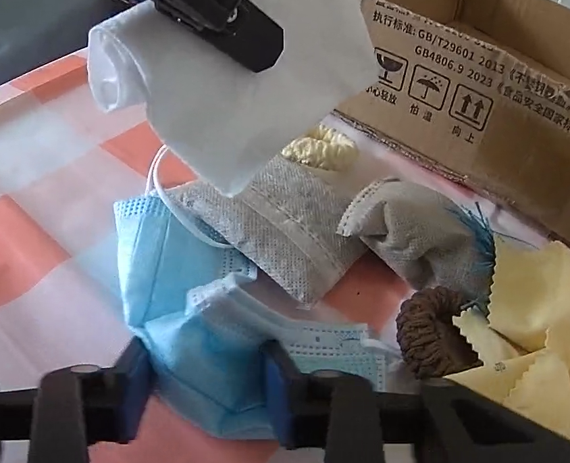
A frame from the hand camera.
the yellow cloth seen at (556, 311) distance to camera:
0.167m
distance from the box seen at (563, 149) to the spot at pixel (450, 239):
0.089m
nearer the camera, the spot at pixel (450, 239) or the spot at pixel (390, 40):
the spot at pixel (450, 239)
the blue face mask seen at (204, 351) camera range:
0.131m
farther item, the box seen at (563, 149) vs the brown scrunchie seen at (428, 331):
the box
estimated depth of the grey pouch seen at (279, 216):
0.204m
the spot at pixel (19, 20) camera depth:
0.531m
the spot at pixel (213, 41) depth:
0.141m
